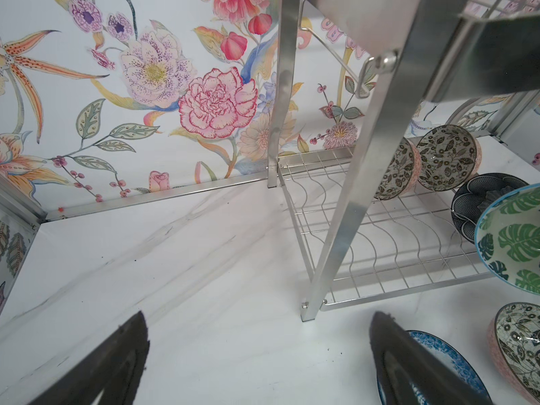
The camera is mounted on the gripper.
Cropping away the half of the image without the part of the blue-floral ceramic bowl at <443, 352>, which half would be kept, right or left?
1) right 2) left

1)

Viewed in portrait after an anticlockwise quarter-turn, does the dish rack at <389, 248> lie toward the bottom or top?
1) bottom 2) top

2)

